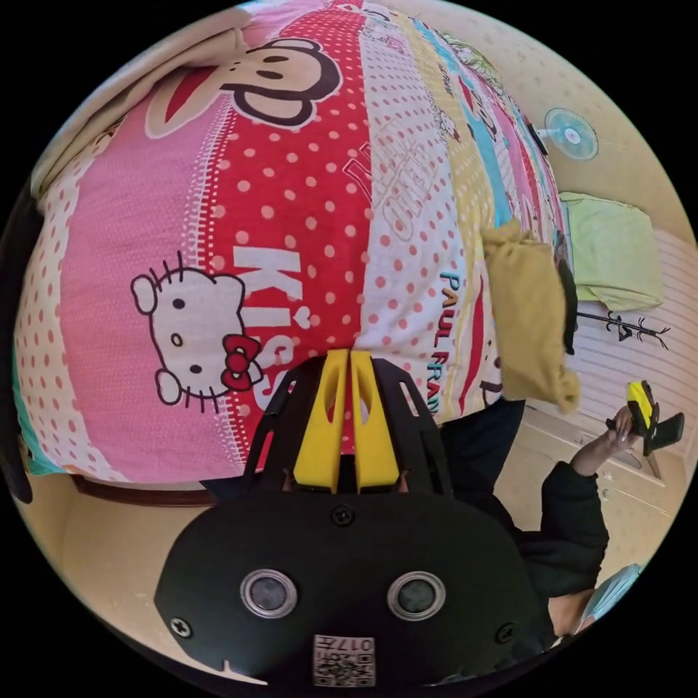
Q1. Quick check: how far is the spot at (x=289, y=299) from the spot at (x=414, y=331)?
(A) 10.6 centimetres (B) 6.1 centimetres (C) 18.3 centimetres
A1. A

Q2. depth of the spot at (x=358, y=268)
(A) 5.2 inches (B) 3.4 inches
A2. A

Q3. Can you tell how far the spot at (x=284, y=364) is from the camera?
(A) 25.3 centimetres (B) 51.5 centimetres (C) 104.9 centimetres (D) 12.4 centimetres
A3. D

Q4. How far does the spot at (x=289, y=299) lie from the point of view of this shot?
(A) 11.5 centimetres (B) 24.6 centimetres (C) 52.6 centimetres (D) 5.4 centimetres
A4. A

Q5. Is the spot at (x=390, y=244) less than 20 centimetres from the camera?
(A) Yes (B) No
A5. A

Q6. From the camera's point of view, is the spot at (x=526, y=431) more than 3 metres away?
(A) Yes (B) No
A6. B

